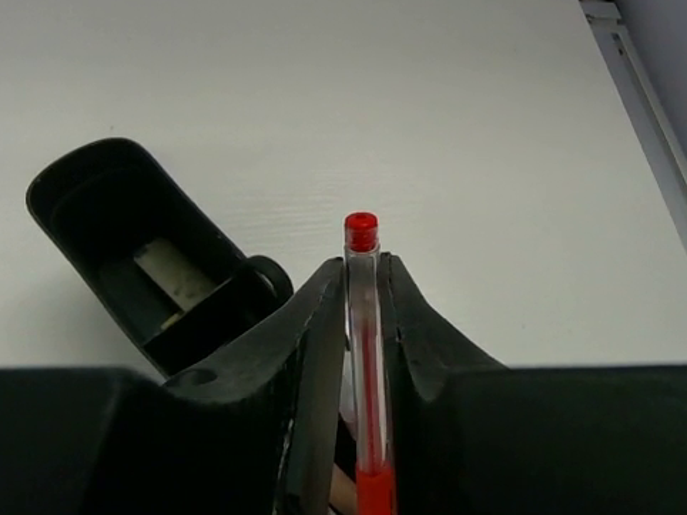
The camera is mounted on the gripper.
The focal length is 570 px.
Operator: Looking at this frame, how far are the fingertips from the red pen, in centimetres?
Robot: 1.7 centimeters.
